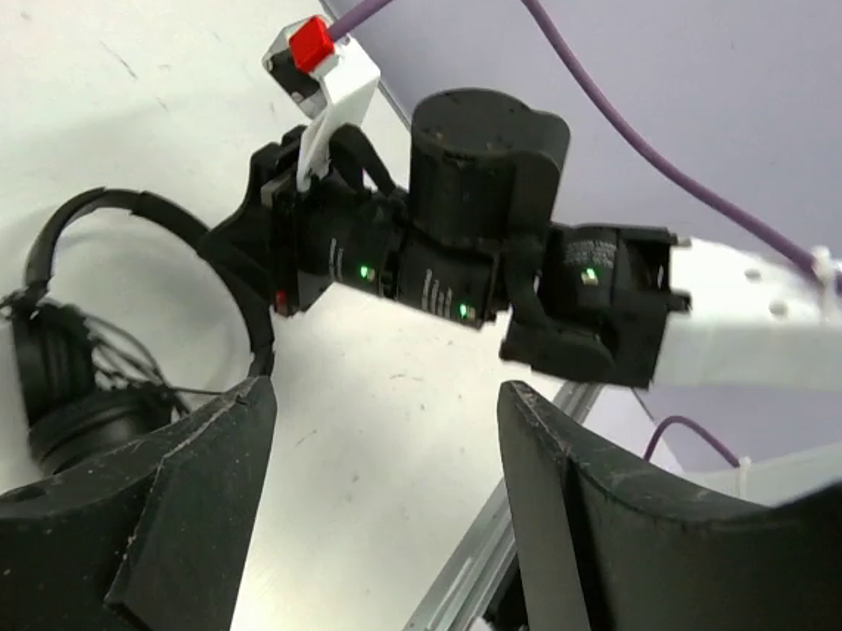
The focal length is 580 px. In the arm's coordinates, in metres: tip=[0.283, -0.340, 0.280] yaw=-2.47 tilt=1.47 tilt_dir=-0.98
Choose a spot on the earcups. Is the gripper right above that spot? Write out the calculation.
Earcups: at (62, 366)
Where the gripper would land: (99, 544)
Error right in the picture ≈ -0.053 m
Error up in the picture ≈ 0.070 m
Picture right, in the arm's axes = (cos(yaw), sin(yaw)) = (cos(-2.47), sin(-2.47)) = (-0.783, -0.622)
Picture up, in the arm's axes = (-sin(yaw), cos(yaw)) = (0.622, -0.783)
Move = error right × picture right + error up × picture up = -0.053 × (-0.783, -0.622) + 0.070 × (0.622, -0.783) = (0.085, -0.022) m
Goal = tip + move = (0.283, -0.340) + (0.085, -0.022) = (0.368, -0.362) m
Length of the move = √(0.085² + (-0.022)²) = 0.088 m
Lined up (within 0.02 m)? 0.088 ≥ 0.02, so no
